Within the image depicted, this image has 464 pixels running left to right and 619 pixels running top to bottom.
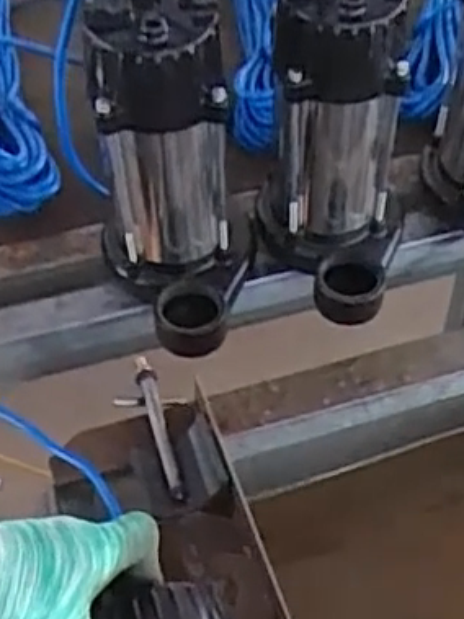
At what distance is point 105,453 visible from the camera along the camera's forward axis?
2.272 feet

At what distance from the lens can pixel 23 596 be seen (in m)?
0.459

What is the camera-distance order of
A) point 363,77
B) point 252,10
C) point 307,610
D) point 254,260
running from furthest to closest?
1. point 252,10
2. point 254,260
3. point 307,610
4. point 363,77

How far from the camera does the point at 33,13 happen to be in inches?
42.42

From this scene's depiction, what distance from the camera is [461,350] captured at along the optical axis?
0.749m

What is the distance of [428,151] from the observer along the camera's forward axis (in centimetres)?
88.3

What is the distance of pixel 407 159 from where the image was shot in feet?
2.959

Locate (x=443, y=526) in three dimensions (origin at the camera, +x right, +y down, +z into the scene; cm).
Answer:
(18.3, 18.7, 78.5)

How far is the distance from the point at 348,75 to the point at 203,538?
33.6 centimetres

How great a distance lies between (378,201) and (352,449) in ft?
0.677

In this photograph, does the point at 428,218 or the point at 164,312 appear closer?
the point at 164,312

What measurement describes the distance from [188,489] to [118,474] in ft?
0.181

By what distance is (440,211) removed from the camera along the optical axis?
856 millimetres

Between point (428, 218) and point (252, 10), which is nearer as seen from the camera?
point (428, 218)

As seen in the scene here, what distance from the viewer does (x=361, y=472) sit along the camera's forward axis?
0.806m

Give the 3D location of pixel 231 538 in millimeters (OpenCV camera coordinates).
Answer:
(-1, 160, 647)

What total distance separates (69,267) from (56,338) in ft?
0.243

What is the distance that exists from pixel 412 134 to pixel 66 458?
0.446 metres

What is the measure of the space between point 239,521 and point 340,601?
0.549ft

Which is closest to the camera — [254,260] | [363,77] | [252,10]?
[363,77]

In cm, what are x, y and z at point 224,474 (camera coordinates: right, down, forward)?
(-0.5, 11.7, 65.7)

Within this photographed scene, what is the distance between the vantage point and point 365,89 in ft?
2.221
